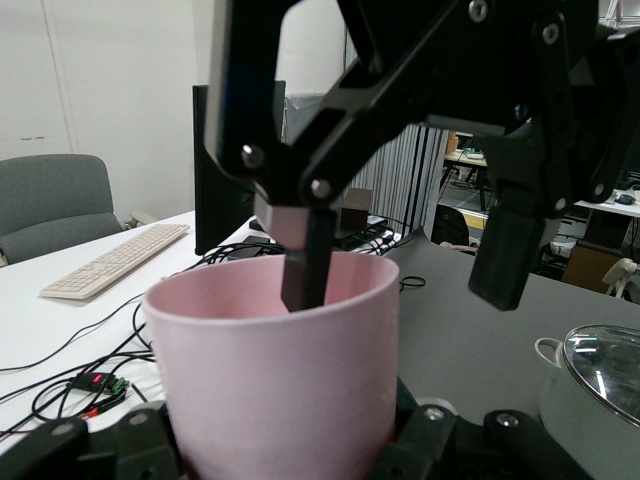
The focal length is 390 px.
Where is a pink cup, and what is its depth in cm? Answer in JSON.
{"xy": [281, 395], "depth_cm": 8.4}
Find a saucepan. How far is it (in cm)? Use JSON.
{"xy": [590, 399], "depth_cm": 49.8}
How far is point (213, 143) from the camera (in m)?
0.11
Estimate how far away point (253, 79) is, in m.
0.10
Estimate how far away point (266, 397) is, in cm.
8.3
